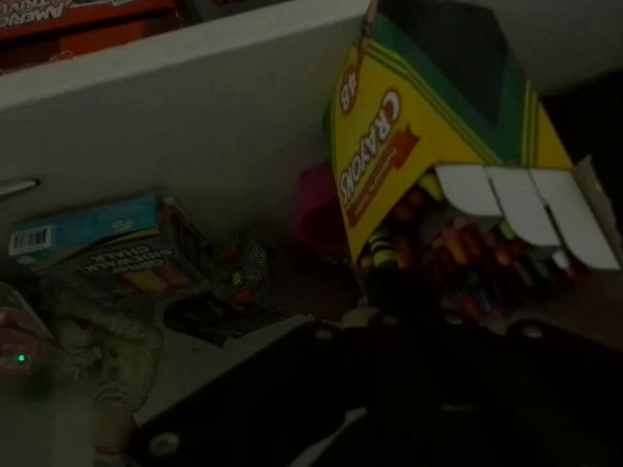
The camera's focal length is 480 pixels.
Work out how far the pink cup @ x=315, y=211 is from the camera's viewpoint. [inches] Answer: 10.4
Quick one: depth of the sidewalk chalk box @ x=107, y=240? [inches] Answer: 10.0
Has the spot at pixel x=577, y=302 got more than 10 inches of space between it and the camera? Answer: no
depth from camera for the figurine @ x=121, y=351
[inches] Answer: 14.5
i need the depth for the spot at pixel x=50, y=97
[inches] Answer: 8.0
